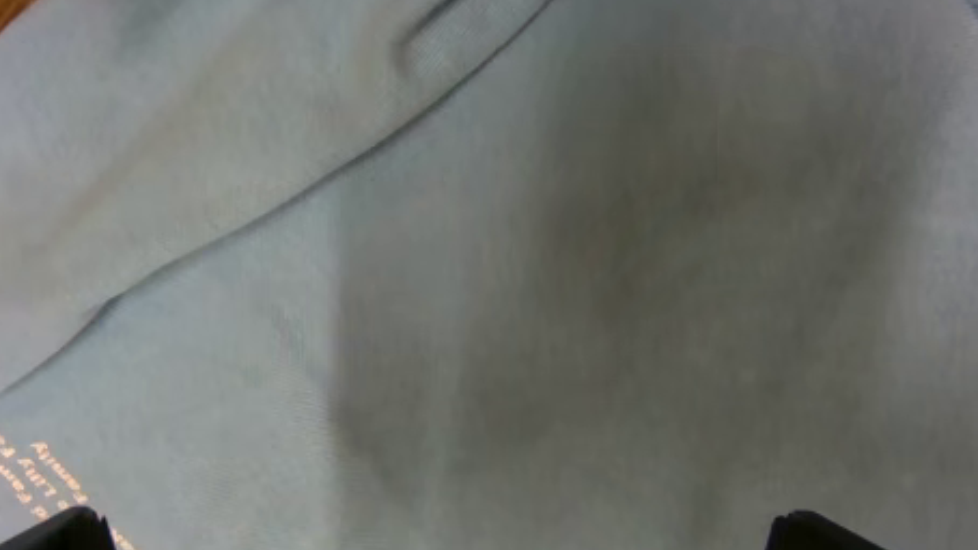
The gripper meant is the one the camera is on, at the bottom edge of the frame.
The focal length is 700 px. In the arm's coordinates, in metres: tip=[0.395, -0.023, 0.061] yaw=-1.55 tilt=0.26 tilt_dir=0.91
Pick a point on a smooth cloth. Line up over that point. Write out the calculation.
Smooth cloth: pixel (466, 249)
Spot straight below the gripper: (499, 365)
Error right in the image: about -0.008 m
Error up in the image: about 0.027 m
Image right, in the arm's axes = (cos(yaw), sin(yaw)) = (cos(-1.55), sin(-1.55)) = (0.021, -1.000)
Image up, in the arm's axes = (-sin(yaw), cos(yaw)) = (1.000, 0.021)
Move = error right * image right + error up * image up = -0.008 * (0.021, -1.000) + 0.027 * (1.000, 0.021) = (0.027, 0.009) m
New position = tip + move = (0.395, -0.023) + (0.027, 0.009) = (0.422, -0.014) m
Length of the move = sqrt(0.027^2 + 0.009^2) = 0.028 m
Lined up before moving (within 0.02 m)? 0.028 >= 0.02, so no
